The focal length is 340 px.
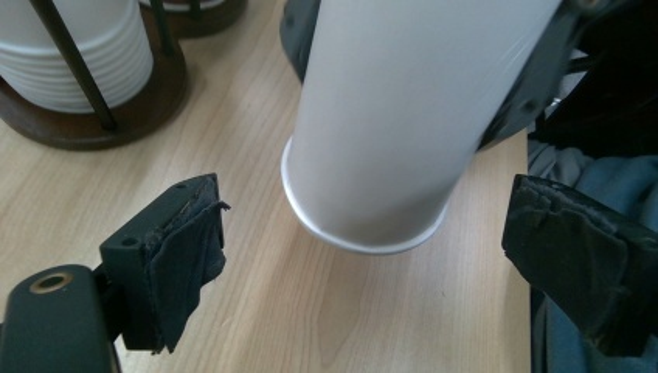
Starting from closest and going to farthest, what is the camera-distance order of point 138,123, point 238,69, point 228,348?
point 228,348 < point 138,123 < point 238,69

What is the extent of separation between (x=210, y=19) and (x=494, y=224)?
252mm

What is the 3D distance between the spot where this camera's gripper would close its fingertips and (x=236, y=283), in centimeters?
10.6

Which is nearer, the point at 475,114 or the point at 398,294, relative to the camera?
the point at 475,114

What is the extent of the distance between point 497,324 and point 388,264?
0.260 ft

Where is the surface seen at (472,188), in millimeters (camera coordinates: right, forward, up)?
(107, 250, -2)

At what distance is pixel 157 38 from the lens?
220mm

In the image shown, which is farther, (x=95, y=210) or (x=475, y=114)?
(x=95, y=210)

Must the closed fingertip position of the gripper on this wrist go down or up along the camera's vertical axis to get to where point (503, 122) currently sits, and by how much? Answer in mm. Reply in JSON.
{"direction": "up", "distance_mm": 21}

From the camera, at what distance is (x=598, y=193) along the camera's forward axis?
0.25 metres

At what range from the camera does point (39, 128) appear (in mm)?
181

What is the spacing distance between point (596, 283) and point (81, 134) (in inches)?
9.00

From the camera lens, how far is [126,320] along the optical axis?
0.06m

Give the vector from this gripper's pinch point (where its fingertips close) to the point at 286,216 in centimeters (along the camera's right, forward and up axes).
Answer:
(-3.6, 9.4, -1.6)

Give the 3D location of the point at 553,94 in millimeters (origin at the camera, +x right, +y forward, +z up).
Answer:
(64, 96, 27)

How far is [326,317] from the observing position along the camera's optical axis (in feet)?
0.61

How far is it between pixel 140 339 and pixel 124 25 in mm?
167

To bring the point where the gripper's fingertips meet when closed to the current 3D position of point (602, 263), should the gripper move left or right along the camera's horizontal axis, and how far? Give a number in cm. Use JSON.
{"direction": "right", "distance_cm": 4.3}

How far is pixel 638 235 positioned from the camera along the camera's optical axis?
62 millimetres

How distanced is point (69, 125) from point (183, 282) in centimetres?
16.9

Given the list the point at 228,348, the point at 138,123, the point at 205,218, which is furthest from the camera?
the point at 138,123

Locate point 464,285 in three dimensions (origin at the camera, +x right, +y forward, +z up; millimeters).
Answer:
(88, 217, -63)

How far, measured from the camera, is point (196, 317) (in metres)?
0.17

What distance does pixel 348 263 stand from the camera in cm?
20.4

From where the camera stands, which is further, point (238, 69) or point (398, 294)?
point (238, 69)

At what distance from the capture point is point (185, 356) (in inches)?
6.45
